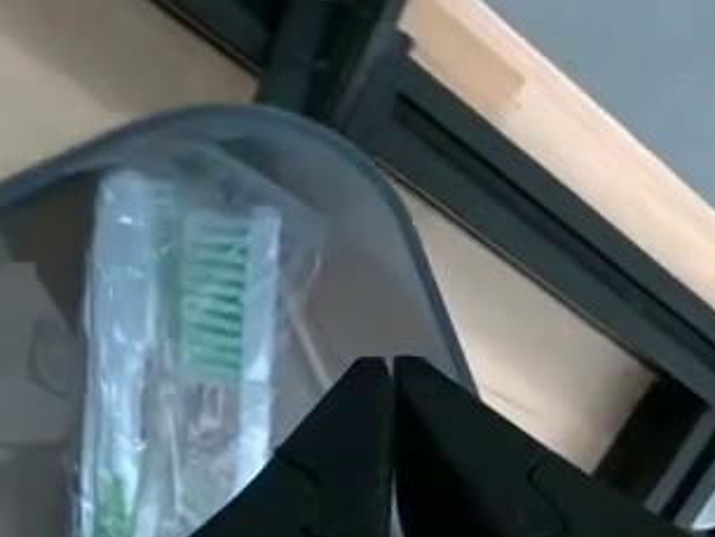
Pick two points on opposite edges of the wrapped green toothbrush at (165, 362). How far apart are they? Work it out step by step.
Physical span ≈ 4.0 cm
Edges: (88, 358), (273, 368)
Apparent span = √((273 − 88)² + (368 − 358)²) = 185 px
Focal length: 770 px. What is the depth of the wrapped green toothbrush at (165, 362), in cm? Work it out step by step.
Distance = focal length × physical span ÷ apparent span = 770 × 4.0 ÷ 185 = 16.6 cm
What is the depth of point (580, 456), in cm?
21.1
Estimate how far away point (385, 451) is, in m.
0.08
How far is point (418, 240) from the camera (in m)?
0.18
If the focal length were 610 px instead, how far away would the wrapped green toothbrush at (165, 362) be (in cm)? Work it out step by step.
Distance = focal length × physical span ÷ apparent span = 610 × 4.0 ÷ 185 = 13.2 cm
